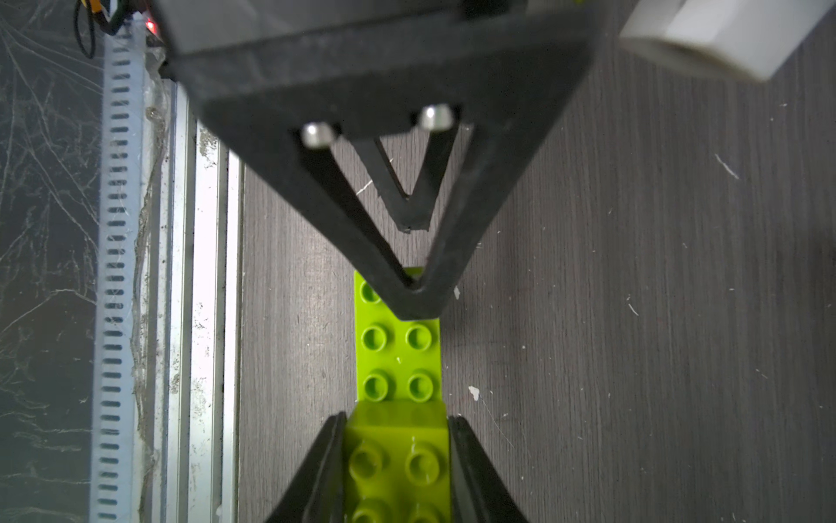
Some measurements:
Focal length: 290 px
1. Where should a text box go to avoid covering the matte grey wood grain, left or right?
A: left
B: right
A: left
2. To slide the matte grey wood grain until it touches the lime-green lego brick at (399, 347), which way, left or right, must the matte grey wood grain be pushed as seen in the image?
A: right
B: left
B: left
